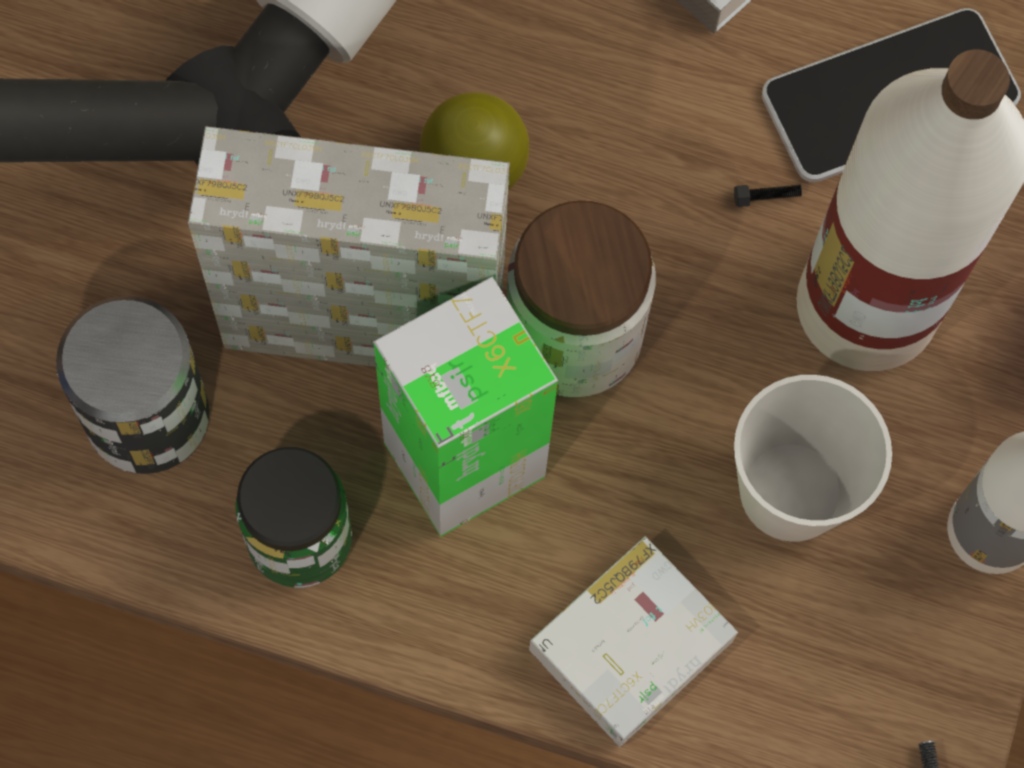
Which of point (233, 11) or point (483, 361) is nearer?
point (483, 361)

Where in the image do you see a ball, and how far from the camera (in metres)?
(478, 131), 1.348 metres

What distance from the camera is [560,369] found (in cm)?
131.6

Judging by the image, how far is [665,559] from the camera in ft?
4.284

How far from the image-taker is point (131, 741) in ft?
6.971

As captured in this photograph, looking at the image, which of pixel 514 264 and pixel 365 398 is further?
pixel 365 398

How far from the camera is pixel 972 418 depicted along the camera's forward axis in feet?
4.488

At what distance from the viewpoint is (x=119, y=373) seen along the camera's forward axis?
1249mm

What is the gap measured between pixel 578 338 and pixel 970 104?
0.279m

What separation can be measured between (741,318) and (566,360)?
0.464 ft

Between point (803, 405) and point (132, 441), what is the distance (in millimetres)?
384

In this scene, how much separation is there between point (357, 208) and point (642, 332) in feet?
0.700

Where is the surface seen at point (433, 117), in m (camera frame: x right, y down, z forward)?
(-0.047, -0.160, 1.365)

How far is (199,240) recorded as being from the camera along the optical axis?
1.205 m

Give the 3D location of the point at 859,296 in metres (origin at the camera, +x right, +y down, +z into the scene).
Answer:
(0.196, -0.049, 1.277)

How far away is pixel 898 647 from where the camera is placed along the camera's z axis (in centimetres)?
132.2

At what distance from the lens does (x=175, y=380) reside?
1.248 metres

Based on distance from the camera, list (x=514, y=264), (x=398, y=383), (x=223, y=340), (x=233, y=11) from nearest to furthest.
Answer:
(x=398, y=383) < (x=514, y=264) < (x=223, y=340) < (x=233, y=11)
